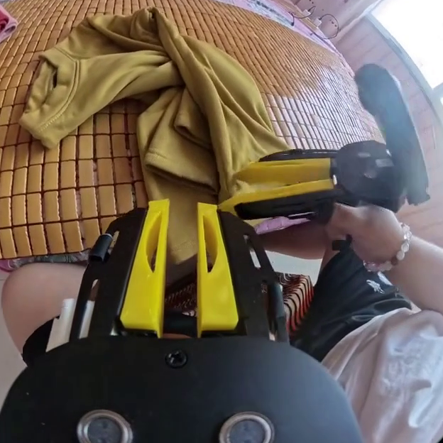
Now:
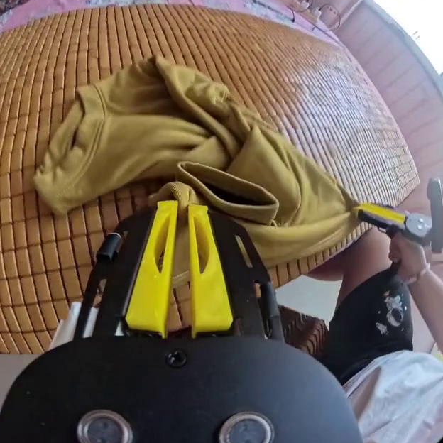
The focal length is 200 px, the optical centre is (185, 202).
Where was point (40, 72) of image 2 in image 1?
[59, 23]
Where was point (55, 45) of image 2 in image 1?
[76, 7]
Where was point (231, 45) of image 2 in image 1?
[230, 29]
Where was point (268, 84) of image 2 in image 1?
[260, 61]
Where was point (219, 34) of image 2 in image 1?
[221, 19]
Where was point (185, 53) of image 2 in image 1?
[188, 27]
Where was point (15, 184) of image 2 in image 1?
[19, 100]
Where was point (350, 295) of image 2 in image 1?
[336, 259]
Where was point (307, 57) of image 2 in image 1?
[300, 52]
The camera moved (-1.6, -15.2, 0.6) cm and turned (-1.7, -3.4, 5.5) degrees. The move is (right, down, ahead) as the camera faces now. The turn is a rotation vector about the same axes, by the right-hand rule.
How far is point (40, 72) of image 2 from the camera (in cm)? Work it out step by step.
Same point in image 1: (59, 23)
Lens distortion: too large to triangulate
Depth by eye ≈ 35.7 cm
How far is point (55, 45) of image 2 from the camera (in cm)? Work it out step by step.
Same point in image 1: (76, 7)
Lens distortion: too large to triangulate
Depth by eye ≈ 38.7 cm
